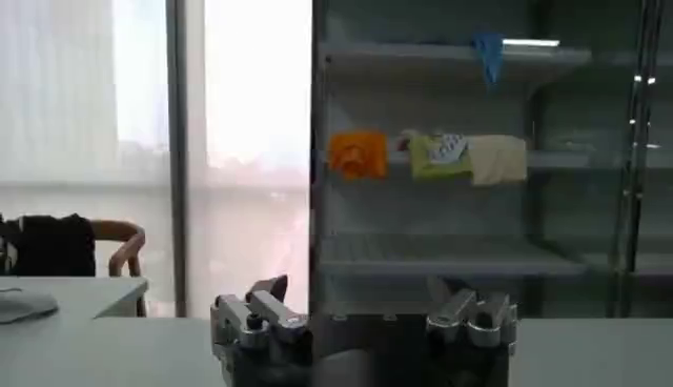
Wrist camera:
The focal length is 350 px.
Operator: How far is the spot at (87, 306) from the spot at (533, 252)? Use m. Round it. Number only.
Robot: 1.38
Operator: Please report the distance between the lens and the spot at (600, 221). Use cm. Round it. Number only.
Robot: 112
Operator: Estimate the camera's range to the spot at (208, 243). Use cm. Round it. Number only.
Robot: 175
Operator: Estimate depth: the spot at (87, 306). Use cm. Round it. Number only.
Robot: 63
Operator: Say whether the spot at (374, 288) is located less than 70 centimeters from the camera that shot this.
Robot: no
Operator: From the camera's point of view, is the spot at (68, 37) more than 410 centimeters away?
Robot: no
